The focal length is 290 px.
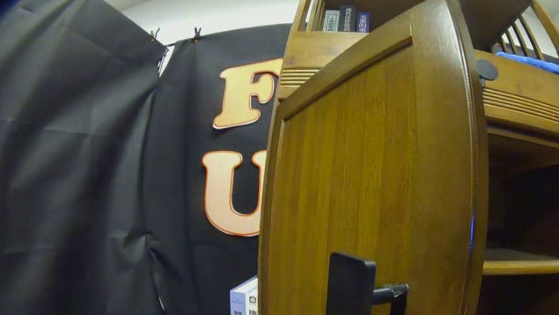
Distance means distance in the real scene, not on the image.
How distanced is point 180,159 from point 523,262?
1.111 metres

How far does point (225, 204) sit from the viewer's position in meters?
0.956

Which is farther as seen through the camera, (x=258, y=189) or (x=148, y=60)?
(x=148, y=60)

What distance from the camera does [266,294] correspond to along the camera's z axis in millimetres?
331

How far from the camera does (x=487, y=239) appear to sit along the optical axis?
57.2 centimetres

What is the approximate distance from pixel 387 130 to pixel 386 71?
5.4 cm

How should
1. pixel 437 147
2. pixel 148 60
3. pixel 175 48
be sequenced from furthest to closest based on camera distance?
pixel 175 48 > pixel 148 60 > pixel 437 147

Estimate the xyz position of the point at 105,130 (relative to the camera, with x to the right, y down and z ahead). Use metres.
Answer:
(-0.645, -0.153, 0.901)

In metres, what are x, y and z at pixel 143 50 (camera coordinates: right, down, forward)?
(-0.631, -0.579, 1.104)

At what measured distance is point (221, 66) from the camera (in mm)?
1136

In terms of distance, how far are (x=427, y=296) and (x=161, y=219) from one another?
1.056 metres

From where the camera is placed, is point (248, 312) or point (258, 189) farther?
point (258, 189)

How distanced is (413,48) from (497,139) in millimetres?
325

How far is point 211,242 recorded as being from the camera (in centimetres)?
95.7

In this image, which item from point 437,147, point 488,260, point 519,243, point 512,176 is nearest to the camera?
point 437,147

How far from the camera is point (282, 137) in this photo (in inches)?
15.05

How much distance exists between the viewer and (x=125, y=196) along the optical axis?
0.939 m

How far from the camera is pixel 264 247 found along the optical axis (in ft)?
1.152

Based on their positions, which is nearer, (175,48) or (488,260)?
(488,260)

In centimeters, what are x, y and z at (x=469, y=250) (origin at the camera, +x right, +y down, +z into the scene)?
(7.9, 4.1, 9.2)

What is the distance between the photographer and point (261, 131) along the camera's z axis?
38.66 inches

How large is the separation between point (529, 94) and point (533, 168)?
0.989 feet

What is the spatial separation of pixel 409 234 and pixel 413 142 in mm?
58
